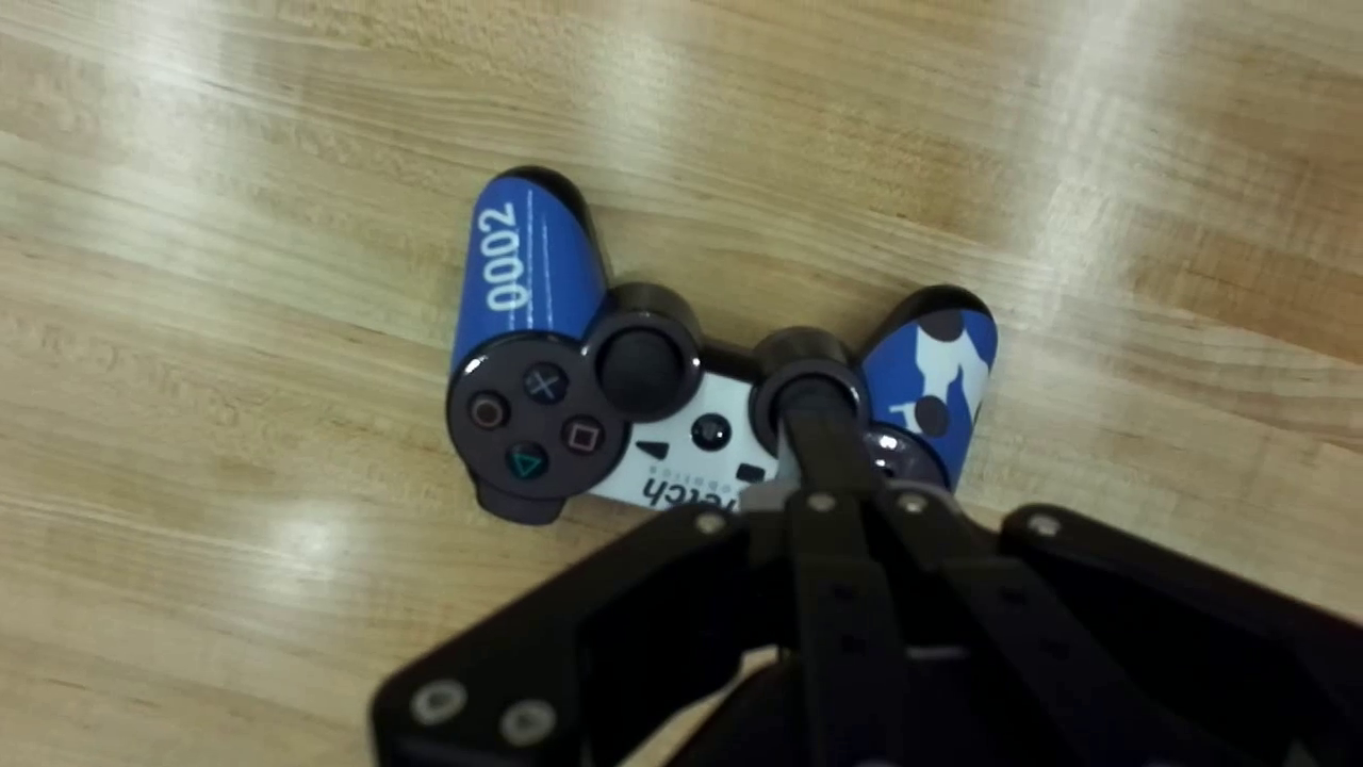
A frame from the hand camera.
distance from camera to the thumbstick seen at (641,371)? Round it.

0.20 meters

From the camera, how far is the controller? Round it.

0.20 meters

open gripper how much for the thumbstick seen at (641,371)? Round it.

0.02 meters

